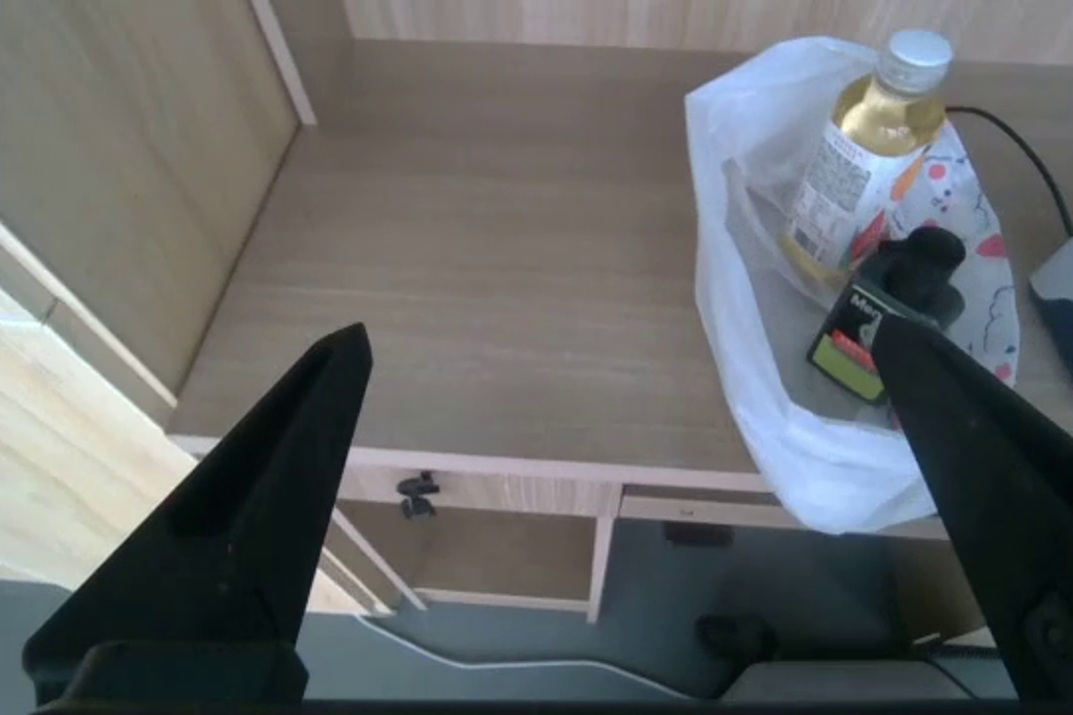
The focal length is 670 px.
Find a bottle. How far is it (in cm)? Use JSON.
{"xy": [883, 128], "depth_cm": 41.0}
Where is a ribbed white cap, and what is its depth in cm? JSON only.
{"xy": [913, 62], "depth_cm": 38.2}
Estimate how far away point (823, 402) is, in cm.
45.7
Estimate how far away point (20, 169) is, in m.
0.333
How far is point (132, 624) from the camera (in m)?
0.072
